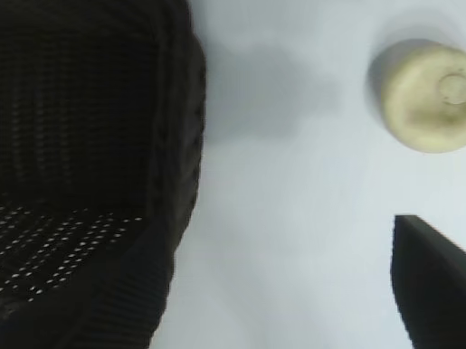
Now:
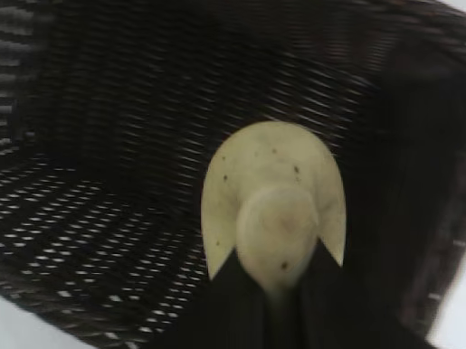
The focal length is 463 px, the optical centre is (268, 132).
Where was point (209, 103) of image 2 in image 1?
[33, 99]
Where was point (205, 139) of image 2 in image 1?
[40, 131]
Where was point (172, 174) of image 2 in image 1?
[24, 169]
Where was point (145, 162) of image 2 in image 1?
[1, 166]
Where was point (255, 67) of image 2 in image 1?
[60, 56]
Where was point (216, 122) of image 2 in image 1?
[44, 113]
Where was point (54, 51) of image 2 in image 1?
out of view
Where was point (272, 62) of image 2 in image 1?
[72, 48]
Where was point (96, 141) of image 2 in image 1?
out of view
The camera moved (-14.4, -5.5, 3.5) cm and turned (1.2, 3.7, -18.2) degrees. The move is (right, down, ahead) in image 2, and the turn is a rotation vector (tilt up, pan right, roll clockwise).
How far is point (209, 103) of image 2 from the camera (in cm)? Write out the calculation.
Same point in image 1: (33, 99)
Lens distortion: small
Without the rotation = (33, 99) rotated by (-1.2, -3.7, 18.2) degrees = (17, 29)
Parallax in x = 17 − 209 = -192 px
Pixels from centre = 17 − 268 = -251 px
Depth = (focal length × move right − pixels from centre × move ahead) / parallax = (463 × (-14.4) − (-251) × 3.5) / (-192) = (-6667.2 − (-878.5)) / (-192) = -5788.7 / (-192) = 30.1 cm
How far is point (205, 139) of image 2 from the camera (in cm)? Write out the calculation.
Same point in image 1: (40, 131)
Lens distortion: small
Without the rotation = (40, 131) rotated by (-1.2, -3.7, 18.2) degrees = (13, 62)
Parallax in x = 13 − 205 = -192 px
Pixels from centre = 13 − 268 = -255 px
Depth = (focal length × move right − pixels from centre × move ahead) / parallax = (463 × (-14.4) − (-255) × 3.5) / (-192) = (-6667.2 − (-892.5)) / (-192) = -5774.7 / (-192) = 30.1 cm
